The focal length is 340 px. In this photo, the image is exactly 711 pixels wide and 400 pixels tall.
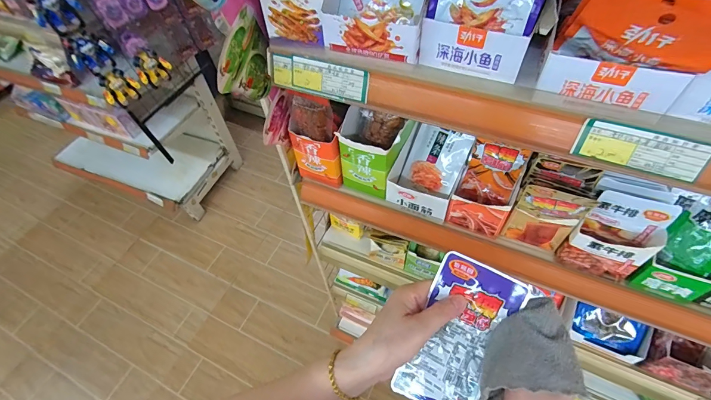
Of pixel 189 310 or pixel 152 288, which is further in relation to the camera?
pixel 152 288

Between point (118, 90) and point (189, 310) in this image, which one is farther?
point (189, 310)

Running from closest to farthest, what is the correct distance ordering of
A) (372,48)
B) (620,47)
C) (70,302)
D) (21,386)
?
1. (620,47)
2. (372,48)
3. (21,386)
4. (70,302)

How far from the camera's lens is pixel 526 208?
46.6 centimetres

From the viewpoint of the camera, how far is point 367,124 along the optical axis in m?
0.56

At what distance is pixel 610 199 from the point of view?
422mm

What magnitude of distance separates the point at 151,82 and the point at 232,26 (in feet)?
3.30

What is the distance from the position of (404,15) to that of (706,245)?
18.41 inches

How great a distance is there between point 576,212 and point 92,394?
1.85m

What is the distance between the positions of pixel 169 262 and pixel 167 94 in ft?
2.77

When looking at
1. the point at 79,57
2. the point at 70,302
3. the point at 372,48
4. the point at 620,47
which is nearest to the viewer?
the point at 620,47

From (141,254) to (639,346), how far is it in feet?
6.53

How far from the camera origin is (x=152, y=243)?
1.84 meters

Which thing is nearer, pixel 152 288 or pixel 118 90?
pixel 118 90

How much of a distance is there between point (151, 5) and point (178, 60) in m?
0.28

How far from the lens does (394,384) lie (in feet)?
1.08

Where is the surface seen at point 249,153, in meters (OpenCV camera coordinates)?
(-0.630, -0.275, 2.042)

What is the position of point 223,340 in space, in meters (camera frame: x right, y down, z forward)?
(-0.589, 0.626, 1.529)

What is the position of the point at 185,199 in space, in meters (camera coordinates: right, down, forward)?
(-0.853, -0.001, 1.724)

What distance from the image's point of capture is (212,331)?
1523 mm

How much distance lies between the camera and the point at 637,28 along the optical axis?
26.2 centimetres

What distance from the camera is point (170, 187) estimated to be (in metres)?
1.80

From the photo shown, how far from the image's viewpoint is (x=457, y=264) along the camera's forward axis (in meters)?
0.32
